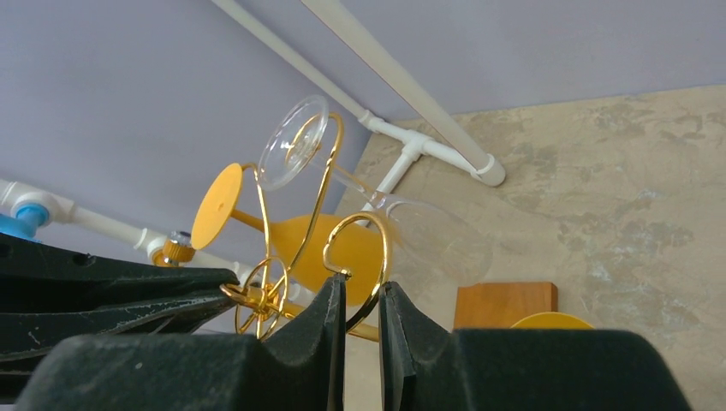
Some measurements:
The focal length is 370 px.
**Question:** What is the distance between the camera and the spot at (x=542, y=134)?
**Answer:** about 53.2cm

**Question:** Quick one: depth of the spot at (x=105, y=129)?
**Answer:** about 57.5cm

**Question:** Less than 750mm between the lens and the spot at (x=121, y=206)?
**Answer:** yes

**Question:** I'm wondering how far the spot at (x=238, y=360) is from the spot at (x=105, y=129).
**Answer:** about 69.0cm

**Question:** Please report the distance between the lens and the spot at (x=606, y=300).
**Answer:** about 38.4cm

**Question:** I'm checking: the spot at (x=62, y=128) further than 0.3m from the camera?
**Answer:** yes

